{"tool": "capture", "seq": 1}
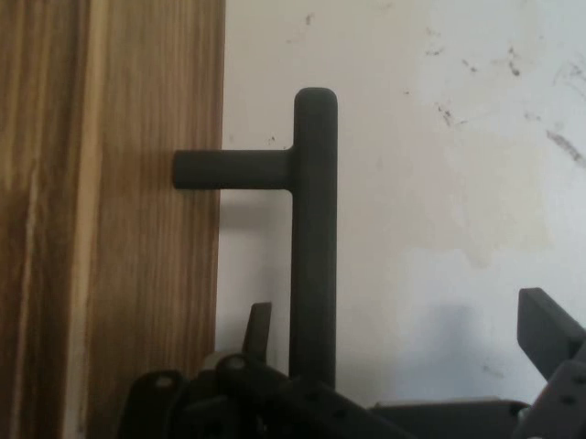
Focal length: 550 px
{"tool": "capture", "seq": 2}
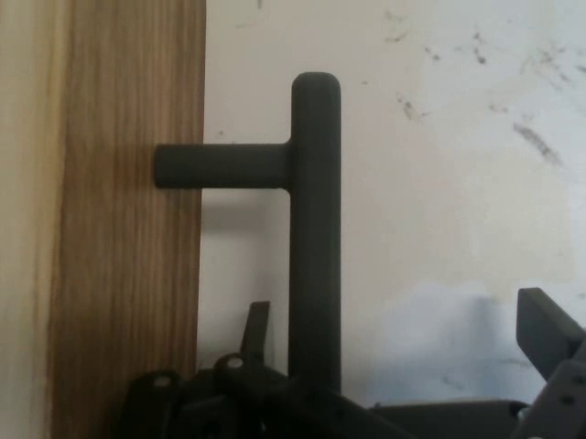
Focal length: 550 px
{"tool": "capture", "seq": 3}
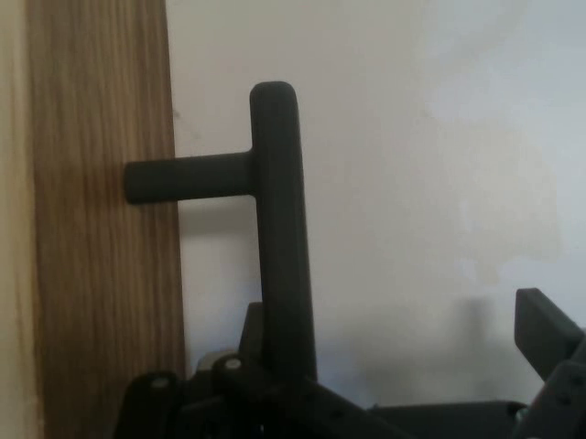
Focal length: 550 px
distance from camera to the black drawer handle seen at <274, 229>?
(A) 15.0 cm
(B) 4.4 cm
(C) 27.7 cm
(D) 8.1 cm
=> A
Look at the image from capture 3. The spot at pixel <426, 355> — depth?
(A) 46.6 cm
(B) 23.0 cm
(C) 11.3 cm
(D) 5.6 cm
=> B
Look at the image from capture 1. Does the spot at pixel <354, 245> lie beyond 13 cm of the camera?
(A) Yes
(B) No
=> A
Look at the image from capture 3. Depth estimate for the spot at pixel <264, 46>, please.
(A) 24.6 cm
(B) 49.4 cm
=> A
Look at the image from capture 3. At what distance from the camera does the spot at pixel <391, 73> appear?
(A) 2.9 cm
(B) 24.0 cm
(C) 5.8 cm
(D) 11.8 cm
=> B
